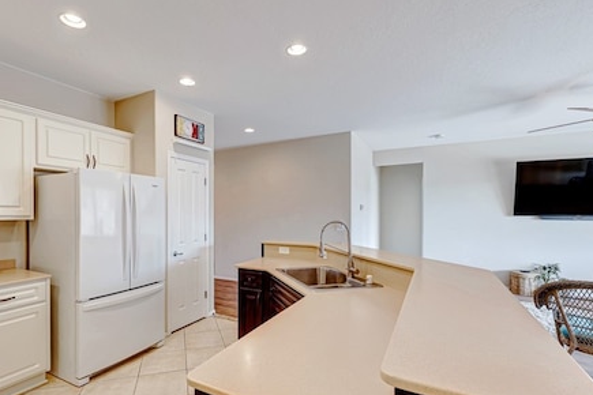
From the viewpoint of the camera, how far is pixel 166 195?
3154 millimetres

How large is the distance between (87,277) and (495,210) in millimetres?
6195

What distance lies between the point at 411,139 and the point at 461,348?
17.4 ft

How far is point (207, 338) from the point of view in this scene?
10.2 feet

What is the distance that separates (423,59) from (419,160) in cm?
376

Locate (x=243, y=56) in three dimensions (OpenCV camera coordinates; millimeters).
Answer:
(-454, -1124, 2548)

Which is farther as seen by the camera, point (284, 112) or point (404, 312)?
point (284, 112)

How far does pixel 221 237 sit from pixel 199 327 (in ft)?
8.81

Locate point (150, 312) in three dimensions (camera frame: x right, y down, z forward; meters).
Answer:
(-1.40, 1.10, 2.70)

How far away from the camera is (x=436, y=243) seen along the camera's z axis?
19.9ft

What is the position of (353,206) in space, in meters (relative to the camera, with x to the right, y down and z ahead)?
(0.84, 0.17, 4.97)

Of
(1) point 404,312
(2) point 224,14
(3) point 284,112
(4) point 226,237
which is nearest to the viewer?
(1) point 404,312

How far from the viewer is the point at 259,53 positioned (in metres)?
2.52

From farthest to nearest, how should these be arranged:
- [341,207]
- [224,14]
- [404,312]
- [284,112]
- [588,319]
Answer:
1. [341,207]
2. [284,112]
3. [588,319]
4. [224,14]
5. [404,312]

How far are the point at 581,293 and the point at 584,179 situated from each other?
351cm

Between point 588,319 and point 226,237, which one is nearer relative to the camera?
point 588,319

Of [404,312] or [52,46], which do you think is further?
[52,46]

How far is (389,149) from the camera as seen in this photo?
6.50 metres

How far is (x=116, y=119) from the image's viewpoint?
334 centimetres

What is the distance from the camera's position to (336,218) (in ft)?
16.2

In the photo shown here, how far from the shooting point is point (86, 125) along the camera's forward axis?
8.95ft

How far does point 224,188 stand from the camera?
236 inches

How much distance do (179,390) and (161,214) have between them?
1.56 meters
